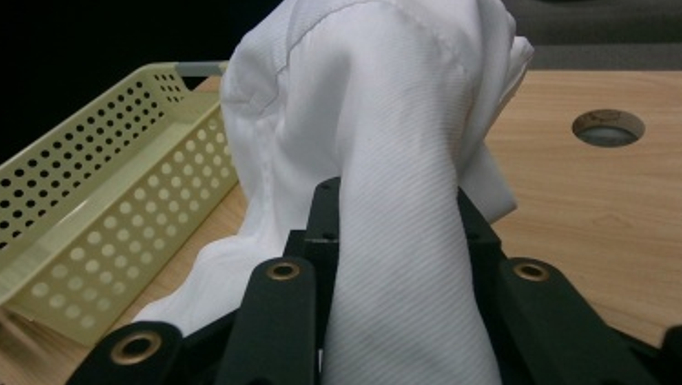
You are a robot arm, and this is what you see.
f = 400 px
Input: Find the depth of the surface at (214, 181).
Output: I'd say 0.381 meters.
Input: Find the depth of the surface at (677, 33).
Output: I'd say 1.298 meters.
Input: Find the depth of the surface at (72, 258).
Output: I'd say 0.283 meters.
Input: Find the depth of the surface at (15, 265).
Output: I'd say 0.418 meters.
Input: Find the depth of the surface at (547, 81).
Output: I'd say 0.378 meters.
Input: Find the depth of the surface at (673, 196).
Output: I'd say 0.255 meters.
